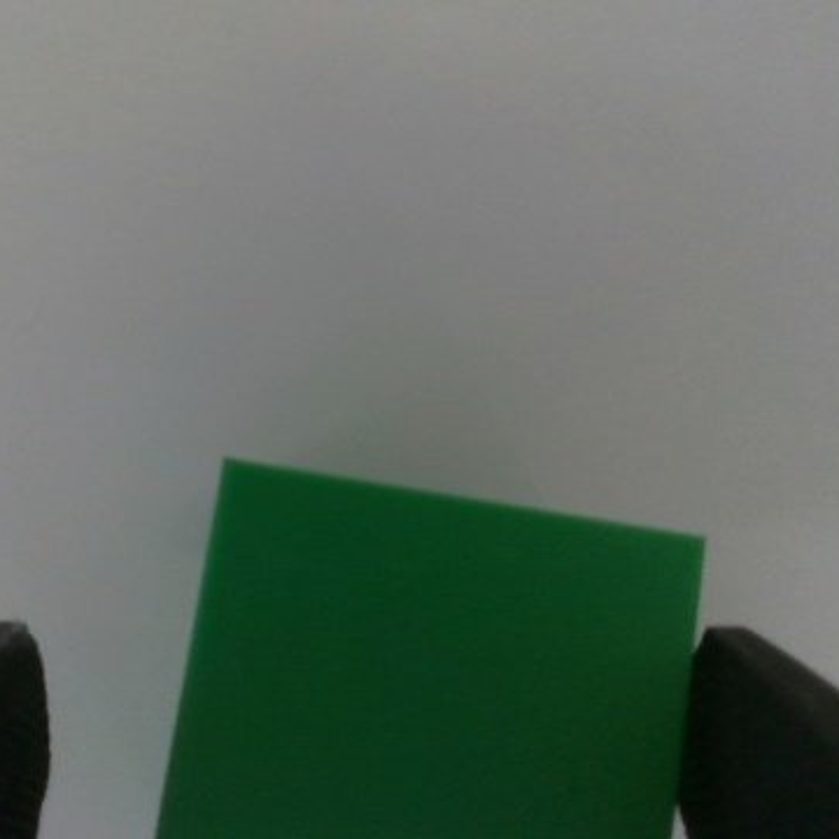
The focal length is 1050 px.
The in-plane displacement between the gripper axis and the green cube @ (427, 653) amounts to 0.01 metres to the right and 0.01 metres up.
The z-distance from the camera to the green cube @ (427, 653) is 0.11 metres.
